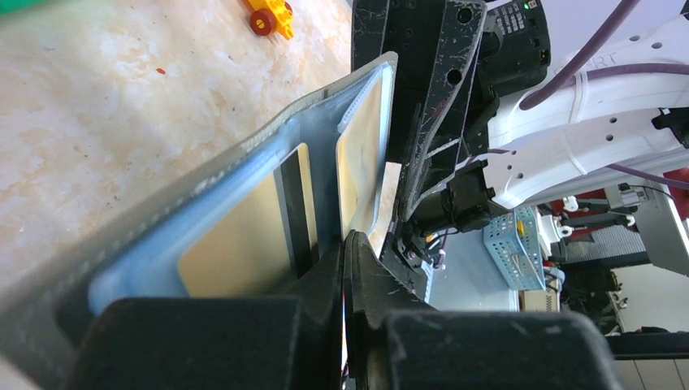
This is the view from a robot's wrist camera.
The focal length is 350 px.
Between the surface at (667, 41) and the surface at (184, 310), the one lying at greater depth is the surface at (667, 41).
The estimated distance from the surface at (32, 278) to the surface at (656, 226) is 125 cm.
The camera is separated from the surface at (212, 106) by 32 cm.
The camera sees the surface at (334, 46) at a depth of 56 cm.
